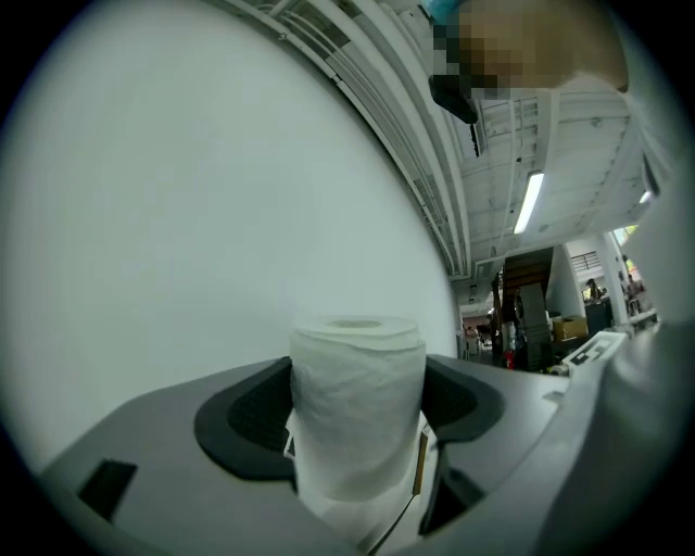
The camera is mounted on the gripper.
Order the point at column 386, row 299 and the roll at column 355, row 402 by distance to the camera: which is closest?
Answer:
The roll at column 355, row 402 is closest.
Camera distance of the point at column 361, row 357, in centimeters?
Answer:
That's 7.5 centimeters.
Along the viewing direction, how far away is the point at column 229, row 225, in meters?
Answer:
0.216 meters, roughly.
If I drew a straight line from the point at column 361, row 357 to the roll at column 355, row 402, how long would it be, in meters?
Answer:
Estimated: 0.027 meters.
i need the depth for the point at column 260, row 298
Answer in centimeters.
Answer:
Its depth is about 24.1 centimeters.
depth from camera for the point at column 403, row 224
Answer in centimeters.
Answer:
I'd say 105.1 centimeters.
